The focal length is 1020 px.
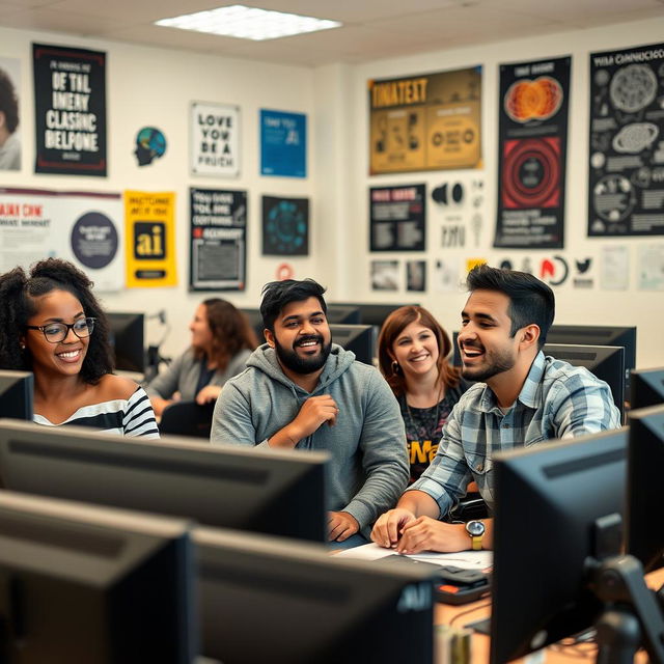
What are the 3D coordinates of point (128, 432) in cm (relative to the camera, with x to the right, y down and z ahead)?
(-54, 26, 269)

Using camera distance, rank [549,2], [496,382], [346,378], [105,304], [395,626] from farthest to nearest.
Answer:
[105,304], [549,2], [346,378], [496,382], [395,626]

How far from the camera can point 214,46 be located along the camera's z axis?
19.8 feet

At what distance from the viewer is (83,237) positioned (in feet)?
19.0

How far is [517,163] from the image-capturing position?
591 centimetres

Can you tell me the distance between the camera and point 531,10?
16.7 ft

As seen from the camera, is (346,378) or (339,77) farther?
(339,77)

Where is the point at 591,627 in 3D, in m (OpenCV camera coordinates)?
(0.39, 0.44, 1.51)

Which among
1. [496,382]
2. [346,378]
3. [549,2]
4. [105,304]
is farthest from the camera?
[105,304]

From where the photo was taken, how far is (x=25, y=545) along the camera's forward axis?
3.61 feet

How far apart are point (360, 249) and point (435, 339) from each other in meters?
3.17

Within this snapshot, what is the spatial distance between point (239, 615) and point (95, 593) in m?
0.17

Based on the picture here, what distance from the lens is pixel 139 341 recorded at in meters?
5.03

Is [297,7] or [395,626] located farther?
[297,7]

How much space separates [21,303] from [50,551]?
5.71 ft

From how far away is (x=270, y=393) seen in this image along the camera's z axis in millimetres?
3010

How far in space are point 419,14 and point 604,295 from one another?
1801mm

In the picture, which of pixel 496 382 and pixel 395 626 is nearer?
pixel 395 626

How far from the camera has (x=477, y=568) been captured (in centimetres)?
217

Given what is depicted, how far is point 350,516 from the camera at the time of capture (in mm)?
2793

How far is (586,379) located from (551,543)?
1113 millimetres

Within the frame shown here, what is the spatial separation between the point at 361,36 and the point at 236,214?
4.60 ft

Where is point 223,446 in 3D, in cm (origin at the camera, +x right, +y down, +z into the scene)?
(-15, 16, 139)
